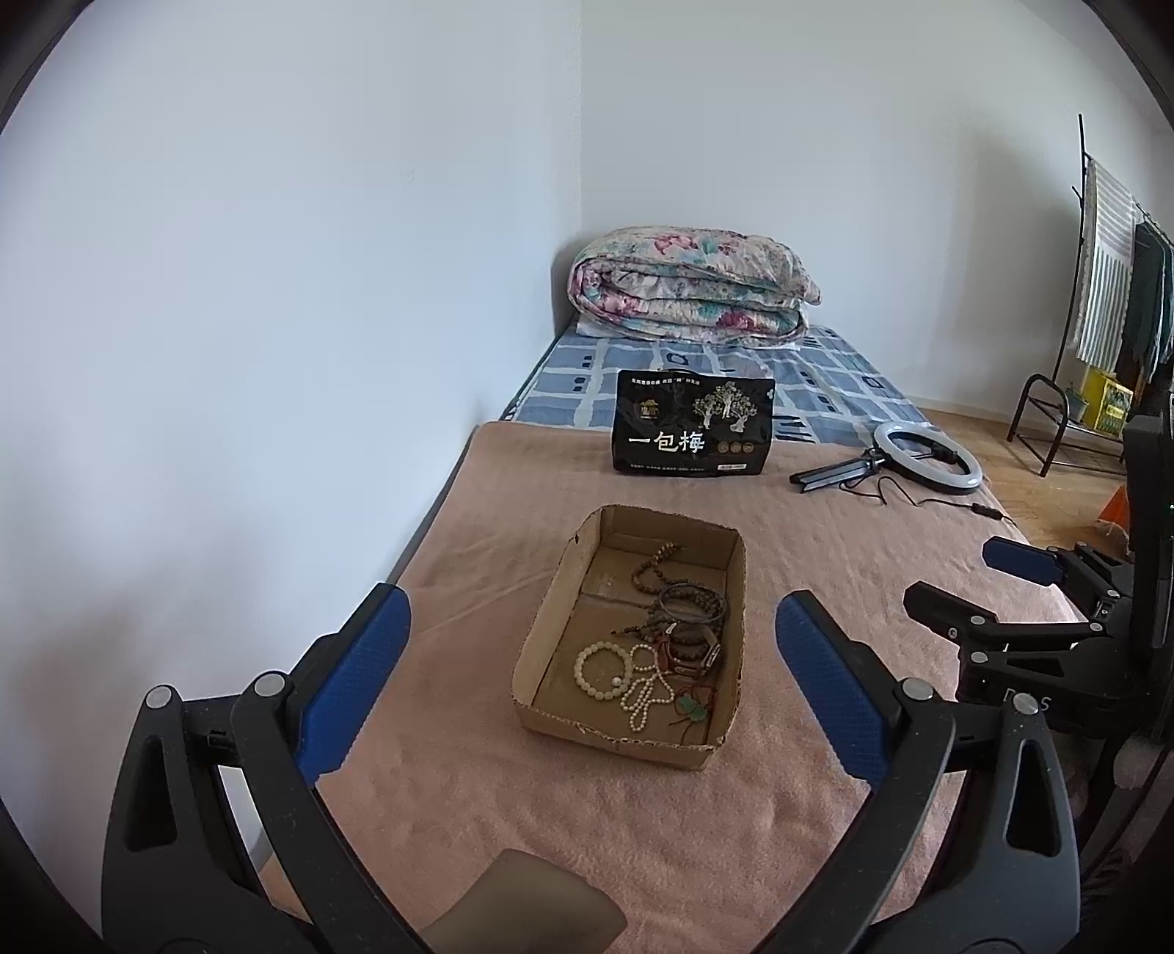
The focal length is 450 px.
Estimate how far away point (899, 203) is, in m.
1.269
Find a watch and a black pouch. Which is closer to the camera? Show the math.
Watch: at (693, 653), depth ≈ 40.0 cm
Black pouch: at (693, 421), depth ≈ 63.4 cm
Compare the depths: 40.0 < 63.4
Closer: watch
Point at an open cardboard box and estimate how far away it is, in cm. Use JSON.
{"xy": [544, 637], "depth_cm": 38.3}
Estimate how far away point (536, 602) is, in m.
0.459
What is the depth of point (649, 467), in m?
0.655
